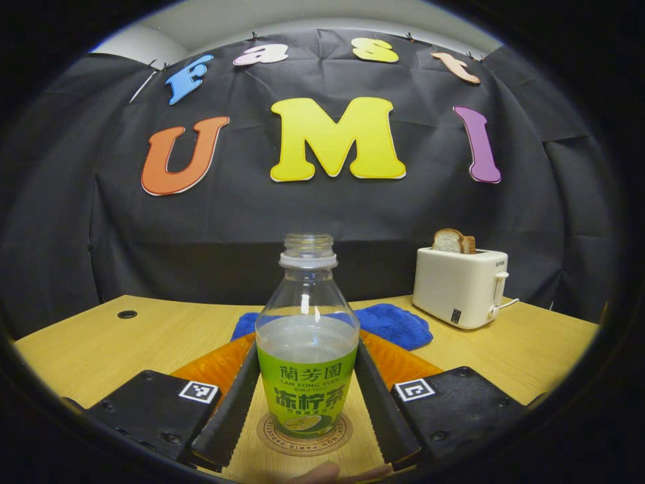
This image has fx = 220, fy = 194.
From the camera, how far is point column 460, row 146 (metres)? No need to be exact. Around 0.48 m.
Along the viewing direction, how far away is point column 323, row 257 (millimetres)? Around 106 mm.
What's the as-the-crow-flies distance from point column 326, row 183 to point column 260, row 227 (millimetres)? Around 195 mm.
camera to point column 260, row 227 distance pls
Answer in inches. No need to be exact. Around 19 in.
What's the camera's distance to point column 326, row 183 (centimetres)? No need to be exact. Around 49 cm.
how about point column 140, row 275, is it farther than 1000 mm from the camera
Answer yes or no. No.
